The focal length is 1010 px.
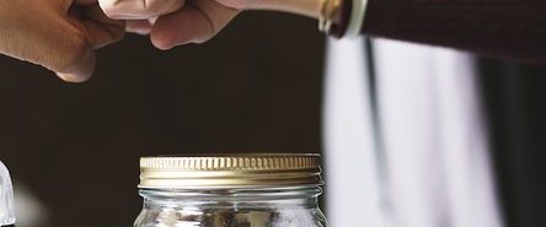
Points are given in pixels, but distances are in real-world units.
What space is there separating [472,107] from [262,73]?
27.9 inches

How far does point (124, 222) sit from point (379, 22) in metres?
1.69

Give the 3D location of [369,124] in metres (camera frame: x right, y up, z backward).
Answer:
(0.20, -0.02, -2.18)

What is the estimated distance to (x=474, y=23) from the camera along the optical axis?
103 centimetres

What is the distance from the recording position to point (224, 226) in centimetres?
52

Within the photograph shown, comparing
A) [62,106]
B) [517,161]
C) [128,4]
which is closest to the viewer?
[128,4]

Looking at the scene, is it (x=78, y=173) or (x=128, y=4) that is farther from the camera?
(x=78, y=173)

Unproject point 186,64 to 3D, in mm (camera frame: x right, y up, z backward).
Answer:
(-218, 124, -2548)

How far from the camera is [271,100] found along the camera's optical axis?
2550 millimetres

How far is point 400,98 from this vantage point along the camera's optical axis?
2.07 metres

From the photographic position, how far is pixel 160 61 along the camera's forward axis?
2545mm

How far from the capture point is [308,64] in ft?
8.37

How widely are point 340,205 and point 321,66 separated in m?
0.40

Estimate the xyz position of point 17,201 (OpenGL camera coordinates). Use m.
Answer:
(-0.63, -0.22, -2.47)

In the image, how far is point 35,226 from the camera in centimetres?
247

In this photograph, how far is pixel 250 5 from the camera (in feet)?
2.78

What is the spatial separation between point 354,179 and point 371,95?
0.21m

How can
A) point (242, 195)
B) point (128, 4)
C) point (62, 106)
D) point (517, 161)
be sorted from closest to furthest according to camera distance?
point (242, 195)
point (128, 4)
point (517, 161)
point (62, 106)

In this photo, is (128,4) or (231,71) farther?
(231,71)

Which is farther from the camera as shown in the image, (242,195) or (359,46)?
(359,46)

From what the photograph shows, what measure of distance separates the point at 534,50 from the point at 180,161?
63 centimetres

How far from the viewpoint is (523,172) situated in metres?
1.96

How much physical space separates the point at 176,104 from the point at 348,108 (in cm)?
49
